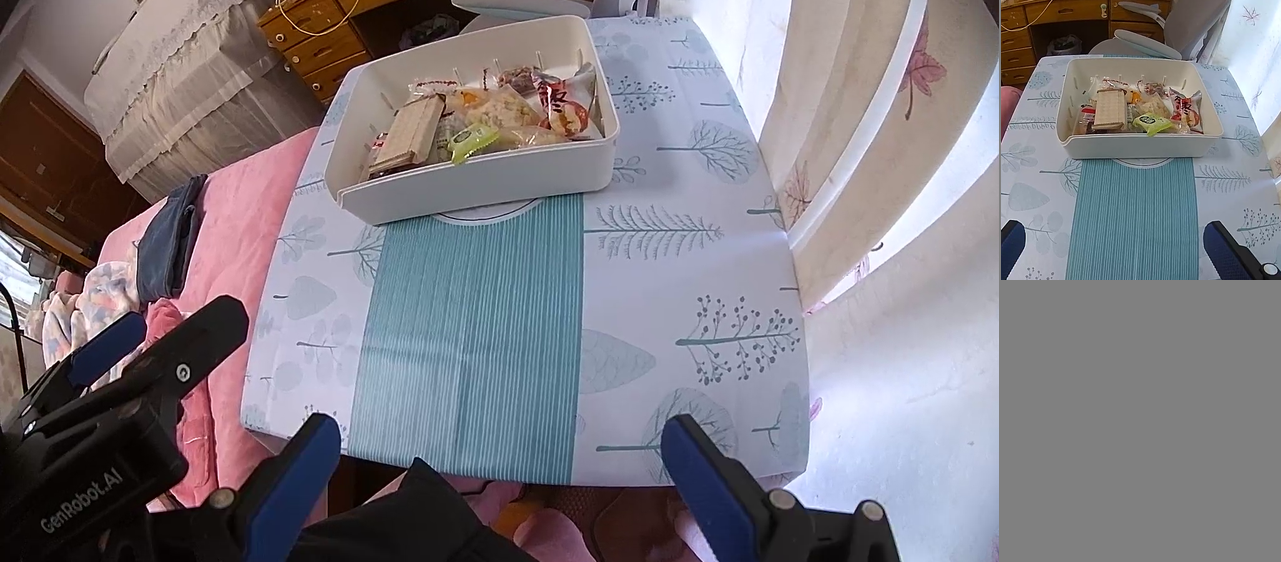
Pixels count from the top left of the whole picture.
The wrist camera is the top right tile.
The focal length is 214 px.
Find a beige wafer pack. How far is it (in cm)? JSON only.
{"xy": [1111, 110], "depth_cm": 38.8}
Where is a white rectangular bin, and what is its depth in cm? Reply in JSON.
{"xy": [1137, 146], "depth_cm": 38.7}
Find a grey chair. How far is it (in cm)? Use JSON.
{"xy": [1200, 11], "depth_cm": 61.0}
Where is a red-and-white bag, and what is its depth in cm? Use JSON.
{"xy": [1188, 110], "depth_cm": 42.9}
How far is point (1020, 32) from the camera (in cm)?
108.1
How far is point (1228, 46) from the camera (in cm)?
57.1
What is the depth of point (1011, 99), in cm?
75.7
